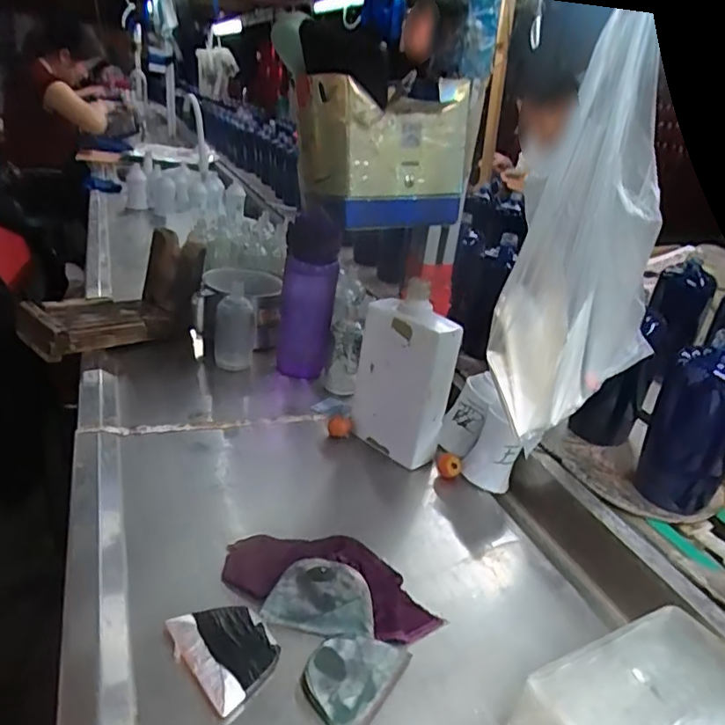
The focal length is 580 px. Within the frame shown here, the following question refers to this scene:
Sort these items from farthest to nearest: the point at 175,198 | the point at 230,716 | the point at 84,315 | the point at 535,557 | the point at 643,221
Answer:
the point at 175,198, the point at 84,315, the point at 535,557, the point at 643,221, the point at 230,716

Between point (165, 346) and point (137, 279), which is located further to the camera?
point (137, 279)

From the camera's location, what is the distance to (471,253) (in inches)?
40.11

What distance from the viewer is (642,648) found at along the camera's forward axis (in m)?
0.424

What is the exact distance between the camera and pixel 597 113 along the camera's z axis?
1.407ft

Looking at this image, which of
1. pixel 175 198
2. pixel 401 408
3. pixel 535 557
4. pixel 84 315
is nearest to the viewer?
pixel 535 557

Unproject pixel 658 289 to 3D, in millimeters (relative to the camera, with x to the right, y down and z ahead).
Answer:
(471, -117, 930)

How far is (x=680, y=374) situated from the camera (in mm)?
595

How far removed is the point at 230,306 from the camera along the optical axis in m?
0.807

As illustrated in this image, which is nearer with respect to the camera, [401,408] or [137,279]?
[401,408]

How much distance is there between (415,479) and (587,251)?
1.130 ft

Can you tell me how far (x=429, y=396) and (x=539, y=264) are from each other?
229mm

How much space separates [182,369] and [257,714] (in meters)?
0.545

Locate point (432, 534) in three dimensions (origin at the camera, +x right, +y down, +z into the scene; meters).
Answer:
(0.070, 0.172, 0.586)

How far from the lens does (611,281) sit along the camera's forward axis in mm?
482

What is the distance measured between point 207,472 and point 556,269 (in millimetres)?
404

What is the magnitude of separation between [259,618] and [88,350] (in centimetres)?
51.6

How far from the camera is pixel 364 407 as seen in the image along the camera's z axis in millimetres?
698

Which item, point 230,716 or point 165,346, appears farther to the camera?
point 165,346

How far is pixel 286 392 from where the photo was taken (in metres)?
0.820

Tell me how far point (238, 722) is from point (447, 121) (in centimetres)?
53.6

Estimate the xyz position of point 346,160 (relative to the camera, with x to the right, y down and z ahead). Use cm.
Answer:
(-1.5, -19.0, 55.1)

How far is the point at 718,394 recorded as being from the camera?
58.5cm
